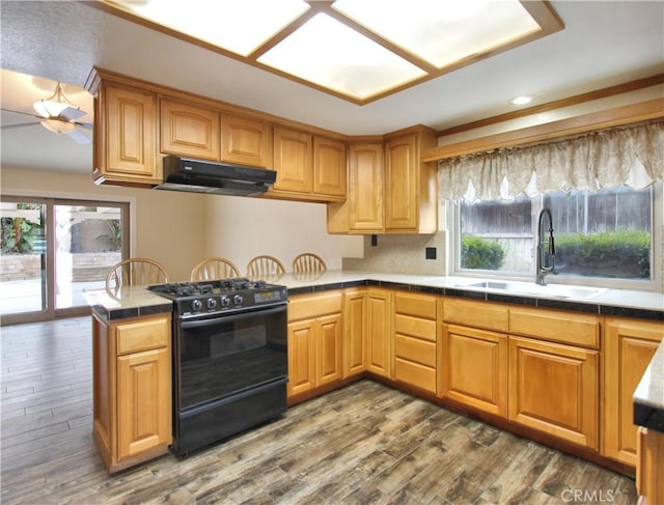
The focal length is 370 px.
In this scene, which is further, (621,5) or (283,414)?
(283,414)

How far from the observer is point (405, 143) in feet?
10.5

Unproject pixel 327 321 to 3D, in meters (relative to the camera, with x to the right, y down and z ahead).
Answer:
(-0.04, 0.55, 2.87)

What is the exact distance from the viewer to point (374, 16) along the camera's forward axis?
1.68 meters

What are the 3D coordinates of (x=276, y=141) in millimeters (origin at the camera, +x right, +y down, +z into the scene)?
(-445, -890, 2934)

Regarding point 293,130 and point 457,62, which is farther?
point 293,130

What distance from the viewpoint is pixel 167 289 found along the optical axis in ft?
7.89

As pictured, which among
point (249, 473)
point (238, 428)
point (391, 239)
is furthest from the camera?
point (391, 239)

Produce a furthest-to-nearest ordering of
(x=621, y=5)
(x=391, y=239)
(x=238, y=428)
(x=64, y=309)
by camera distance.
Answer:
(x=64, y=309)
(x=391, y=239)
(x=238, y=428)
(x=621, y=5)

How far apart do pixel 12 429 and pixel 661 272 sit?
423 cm

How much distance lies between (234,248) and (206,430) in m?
4.14

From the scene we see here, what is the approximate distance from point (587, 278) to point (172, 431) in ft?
9.43

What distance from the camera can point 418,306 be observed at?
2781mm

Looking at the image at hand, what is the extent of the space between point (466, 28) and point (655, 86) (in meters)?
1.34

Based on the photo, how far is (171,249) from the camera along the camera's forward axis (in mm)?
6578

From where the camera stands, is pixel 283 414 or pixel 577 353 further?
pixel 283 414

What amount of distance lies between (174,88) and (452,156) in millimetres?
2091

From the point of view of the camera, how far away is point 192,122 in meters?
2.47

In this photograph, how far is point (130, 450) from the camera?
1.92m

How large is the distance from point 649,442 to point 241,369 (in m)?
1.99

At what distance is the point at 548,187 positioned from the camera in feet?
8.29

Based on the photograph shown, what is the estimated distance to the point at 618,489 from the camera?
180cm

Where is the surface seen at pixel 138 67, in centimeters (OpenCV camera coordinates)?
(-109, -104, 206)
